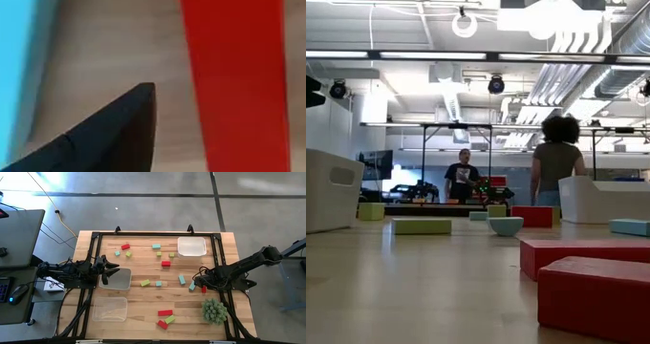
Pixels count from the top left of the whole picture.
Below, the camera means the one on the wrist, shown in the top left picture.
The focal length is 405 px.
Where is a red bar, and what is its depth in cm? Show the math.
Pixel: (230, 40)
Endpoints: (190, 53), (284, 49)
Apparent size = √((284 - 190)² + (53 - 49)²) = 94 px
Physical size ≈ 2.4 cm
Depth = focal length × physical size / apparent size = 405 × 2.4 / 94 = 10.3 cm
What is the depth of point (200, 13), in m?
0.10
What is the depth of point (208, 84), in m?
0.11
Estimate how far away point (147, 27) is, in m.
0.13
